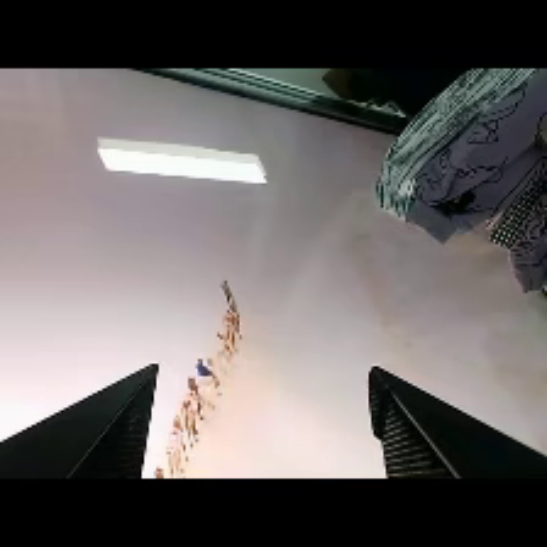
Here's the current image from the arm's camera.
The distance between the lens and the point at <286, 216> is 78.8 centimetres.
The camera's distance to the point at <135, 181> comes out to 67.4 centimetres.
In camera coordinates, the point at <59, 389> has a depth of 47.5 centimetres.
